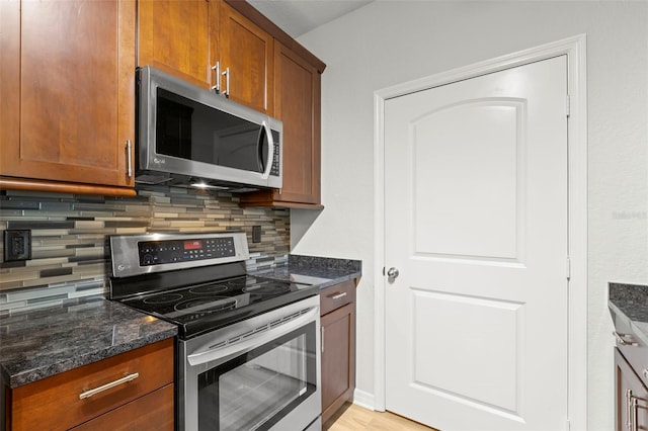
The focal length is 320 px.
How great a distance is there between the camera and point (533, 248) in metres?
1.59

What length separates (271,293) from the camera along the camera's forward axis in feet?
4.81

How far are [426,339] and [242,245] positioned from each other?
127cm

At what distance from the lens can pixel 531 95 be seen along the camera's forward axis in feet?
5.22

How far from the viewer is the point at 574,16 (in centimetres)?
149

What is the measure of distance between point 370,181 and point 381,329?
97 cm

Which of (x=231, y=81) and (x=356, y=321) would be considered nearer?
(x=231, y=81)

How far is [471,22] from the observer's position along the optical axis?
1.76 m

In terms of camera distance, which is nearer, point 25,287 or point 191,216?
point 25,287

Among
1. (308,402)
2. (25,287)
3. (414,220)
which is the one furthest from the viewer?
(414,220)

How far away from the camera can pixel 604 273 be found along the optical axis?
143 cm

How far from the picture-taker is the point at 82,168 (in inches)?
43.3

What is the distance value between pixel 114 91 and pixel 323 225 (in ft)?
4.90

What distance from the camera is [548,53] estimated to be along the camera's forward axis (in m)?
1.54

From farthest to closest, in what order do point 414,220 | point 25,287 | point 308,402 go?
point 414,220 → point 308,402 → point 25,287

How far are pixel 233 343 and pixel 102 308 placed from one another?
21.5 inches

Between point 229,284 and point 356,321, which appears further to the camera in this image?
point 356,321

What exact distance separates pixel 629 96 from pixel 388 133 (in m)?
1.13

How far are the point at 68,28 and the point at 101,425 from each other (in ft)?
4.10

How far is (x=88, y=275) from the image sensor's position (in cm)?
137

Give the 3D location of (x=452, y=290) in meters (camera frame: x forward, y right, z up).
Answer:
(1.82, 0.74, -0.43)

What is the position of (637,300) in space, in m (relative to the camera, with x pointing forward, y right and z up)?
(1.36, 1.35, -0.37)

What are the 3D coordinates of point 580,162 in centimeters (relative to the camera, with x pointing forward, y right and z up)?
(147, 119, 25)
